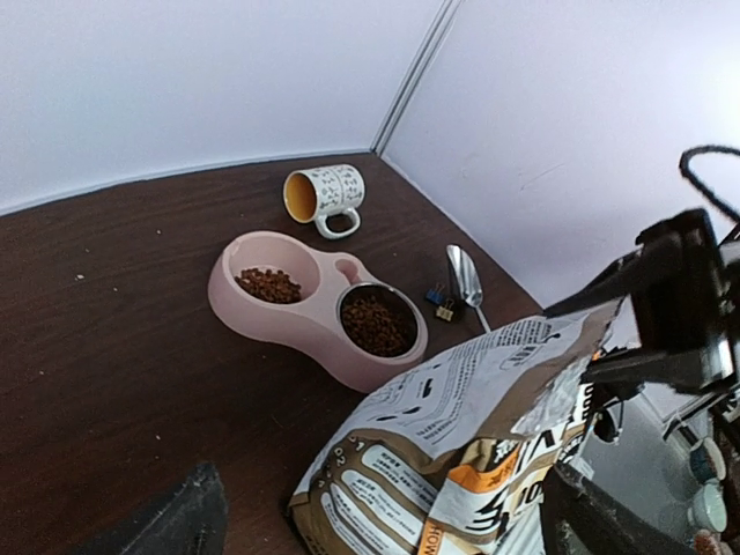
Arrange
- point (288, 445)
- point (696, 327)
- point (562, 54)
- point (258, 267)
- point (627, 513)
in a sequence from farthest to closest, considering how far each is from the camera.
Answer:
point (562, 54) > point (258, 267) > point (288, 445) > point (696, 327) > point (627, 513)

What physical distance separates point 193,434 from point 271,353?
0.14m

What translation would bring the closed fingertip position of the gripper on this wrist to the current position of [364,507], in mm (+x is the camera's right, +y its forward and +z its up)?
(-12, 147, -97)

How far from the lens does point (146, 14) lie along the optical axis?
382 millimetres

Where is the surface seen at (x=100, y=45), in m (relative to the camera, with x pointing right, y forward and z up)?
(-0.385, 0.365, 0.335)

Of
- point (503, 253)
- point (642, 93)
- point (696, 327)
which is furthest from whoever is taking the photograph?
point (503, 253)

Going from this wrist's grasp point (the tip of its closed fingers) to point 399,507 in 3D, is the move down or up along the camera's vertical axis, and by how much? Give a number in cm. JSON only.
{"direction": "down", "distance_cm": 9.0}

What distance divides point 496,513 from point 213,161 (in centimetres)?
72.7

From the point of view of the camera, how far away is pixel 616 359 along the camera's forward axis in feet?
0.63

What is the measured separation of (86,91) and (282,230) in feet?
1.27

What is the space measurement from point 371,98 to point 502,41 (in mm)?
338

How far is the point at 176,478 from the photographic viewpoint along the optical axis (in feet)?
1.01

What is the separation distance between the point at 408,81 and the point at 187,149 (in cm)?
56.5

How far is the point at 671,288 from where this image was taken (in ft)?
0.57

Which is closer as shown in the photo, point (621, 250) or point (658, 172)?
point (658, 172)

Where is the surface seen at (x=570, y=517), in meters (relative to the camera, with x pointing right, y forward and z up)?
(0.046, 0.076, -0.056)

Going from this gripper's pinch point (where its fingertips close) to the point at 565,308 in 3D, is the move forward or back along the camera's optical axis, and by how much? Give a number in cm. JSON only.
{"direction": "forward", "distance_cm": 10.9}

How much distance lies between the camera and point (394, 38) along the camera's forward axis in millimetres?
748

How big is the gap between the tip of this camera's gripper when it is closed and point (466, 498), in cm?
12.7

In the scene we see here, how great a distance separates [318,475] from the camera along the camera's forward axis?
0.28 m

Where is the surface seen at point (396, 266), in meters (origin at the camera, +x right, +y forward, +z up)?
(0.027, 0.677, 0.040)

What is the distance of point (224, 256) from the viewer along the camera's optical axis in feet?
1.50

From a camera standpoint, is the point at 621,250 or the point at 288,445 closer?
the point at 288,445

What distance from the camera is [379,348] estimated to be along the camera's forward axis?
1.600 feet

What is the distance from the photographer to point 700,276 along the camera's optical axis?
0.15 m

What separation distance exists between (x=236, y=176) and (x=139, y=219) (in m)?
0.22
